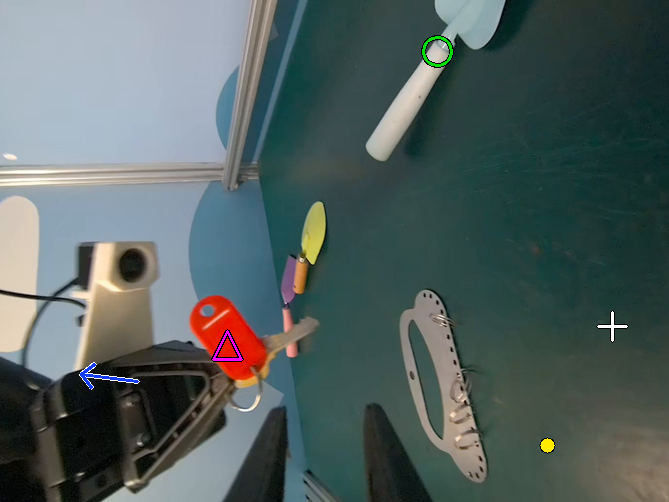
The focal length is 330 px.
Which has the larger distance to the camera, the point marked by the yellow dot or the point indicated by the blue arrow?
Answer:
The point marked by the yellow dot.
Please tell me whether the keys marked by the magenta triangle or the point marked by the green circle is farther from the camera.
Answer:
The point marked by the green circle.
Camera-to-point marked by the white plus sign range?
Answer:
0.183 metres.
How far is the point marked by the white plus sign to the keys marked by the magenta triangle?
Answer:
0.204 metres.
